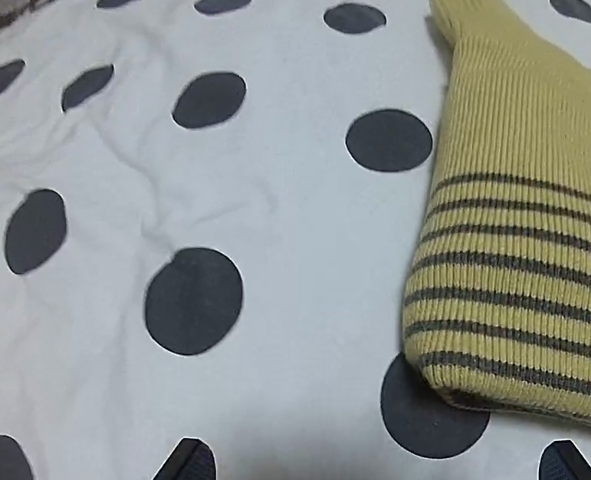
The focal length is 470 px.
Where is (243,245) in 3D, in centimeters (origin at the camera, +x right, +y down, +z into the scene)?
(-3.1, 0.3, 27.9)

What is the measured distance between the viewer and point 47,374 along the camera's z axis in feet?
0.808

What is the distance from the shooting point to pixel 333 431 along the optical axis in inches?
8.46

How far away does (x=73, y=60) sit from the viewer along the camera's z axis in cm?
42.8

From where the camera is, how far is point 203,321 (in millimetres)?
254

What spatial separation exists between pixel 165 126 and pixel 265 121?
0.077 m

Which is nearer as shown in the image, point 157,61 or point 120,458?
point 120,458

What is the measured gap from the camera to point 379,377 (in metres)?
0.227

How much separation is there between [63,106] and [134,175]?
14.1cm

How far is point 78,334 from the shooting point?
0.258 m

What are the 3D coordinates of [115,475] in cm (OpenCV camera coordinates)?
(-9.9, 11.6, 21.3)

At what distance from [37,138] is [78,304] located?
0.610 ft

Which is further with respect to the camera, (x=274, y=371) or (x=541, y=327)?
(x=274, y=371)

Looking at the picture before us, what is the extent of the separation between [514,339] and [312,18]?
1.166 feet

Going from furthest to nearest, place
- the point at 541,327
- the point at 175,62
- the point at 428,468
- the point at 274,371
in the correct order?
the point at 175,62 → the point at 274,371 → the point at 428,468 → the point at 541,327

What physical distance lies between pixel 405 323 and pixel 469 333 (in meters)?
0.035

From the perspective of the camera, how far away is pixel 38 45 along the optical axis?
45.7 cm

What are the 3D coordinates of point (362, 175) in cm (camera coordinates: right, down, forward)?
(4.2, -4.1, 29.9)

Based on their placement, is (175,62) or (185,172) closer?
(185,172)

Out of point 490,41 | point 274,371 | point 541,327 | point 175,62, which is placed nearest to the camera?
point 541,327

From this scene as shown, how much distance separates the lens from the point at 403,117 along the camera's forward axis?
32.7 centimetres

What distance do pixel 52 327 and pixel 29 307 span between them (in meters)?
0.027

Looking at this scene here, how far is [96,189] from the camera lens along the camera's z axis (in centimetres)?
32.0
